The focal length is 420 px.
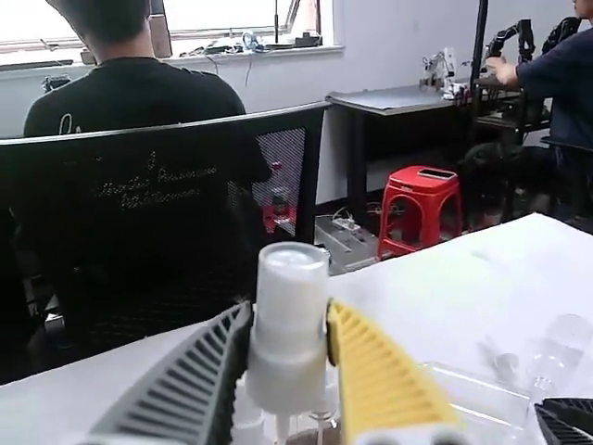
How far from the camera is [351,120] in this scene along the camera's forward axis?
2163mm

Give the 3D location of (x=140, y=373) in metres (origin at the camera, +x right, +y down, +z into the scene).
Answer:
(-0.169, 0.162, 0.454)

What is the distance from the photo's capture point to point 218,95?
794 mm

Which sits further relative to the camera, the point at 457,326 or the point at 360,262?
the point at 360,262

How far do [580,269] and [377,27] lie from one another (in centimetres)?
198.5

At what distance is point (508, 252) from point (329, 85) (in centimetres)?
177.0

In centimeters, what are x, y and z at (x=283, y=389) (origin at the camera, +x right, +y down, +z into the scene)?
(-0.4, 4.7, 11.8)

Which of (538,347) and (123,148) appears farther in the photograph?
(123,148)

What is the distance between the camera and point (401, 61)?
2355 millimetres

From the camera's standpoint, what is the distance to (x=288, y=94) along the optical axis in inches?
83.39

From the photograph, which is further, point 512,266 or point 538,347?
point 512,266

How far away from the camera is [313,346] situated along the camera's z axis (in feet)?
0.386

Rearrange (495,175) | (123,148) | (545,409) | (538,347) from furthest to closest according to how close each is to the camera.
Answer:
1. (495,175)
2. (123,148)
3. (538,347)
4. (545,409)

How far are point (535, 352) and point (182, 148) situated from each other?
483 mm

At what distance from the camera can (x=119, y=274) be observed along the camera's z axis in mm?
633

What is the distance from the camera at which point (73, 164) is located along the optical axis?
1.709ft

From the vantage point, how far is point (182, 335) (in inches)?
19.89

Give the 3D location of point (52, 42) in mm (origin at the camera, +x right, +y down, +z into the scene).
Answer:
(-974, -720, 1665)

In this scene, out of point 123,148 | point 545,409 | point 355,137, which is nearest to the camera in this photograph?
point 545,409

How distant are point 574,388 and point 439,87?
209.0cm

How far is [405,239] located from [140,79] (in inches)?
59.44

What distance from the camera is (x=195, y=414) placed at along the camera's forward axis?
3.15 inches

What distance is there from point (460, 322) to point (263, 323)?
430 millimetres
